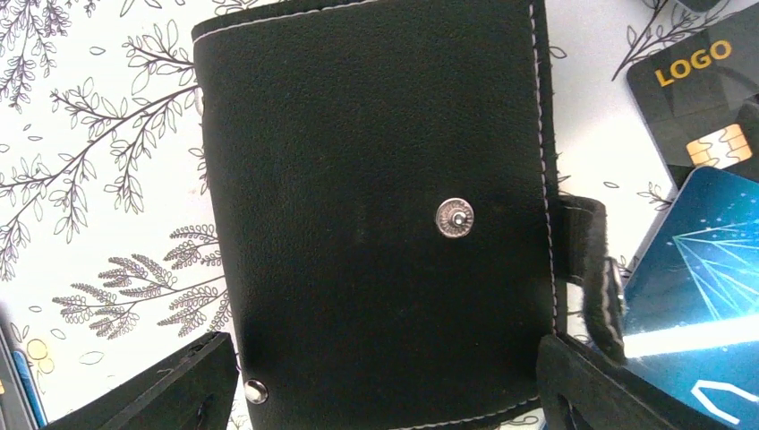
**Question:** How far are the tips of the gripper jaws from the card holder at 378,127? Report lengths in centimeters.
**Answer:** 5.4

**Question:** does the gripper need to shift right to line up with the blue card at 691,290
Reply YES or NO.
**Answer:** YES

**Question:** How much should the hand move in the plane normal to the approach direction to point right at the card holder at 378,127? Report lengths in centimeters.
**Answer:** left 0.3, up 5.3

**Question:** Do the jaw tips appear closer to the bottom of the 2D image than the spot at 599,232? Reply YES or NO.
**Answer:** YES

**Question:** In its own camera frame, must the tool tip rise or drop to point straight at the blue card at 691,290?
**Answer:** up

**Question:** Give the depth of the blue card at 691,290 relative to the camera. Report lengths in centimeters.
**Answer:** 9.0

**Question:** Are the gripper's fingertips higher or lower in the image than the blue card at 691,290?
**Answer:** lower

